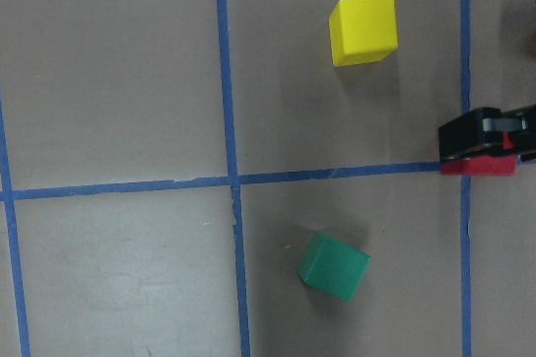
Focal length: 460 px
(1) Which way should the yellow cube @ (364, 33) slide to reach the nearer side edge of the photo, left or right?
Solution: Right.
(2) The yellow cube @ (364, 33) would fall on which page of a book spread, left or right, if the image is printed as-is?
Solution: Right.
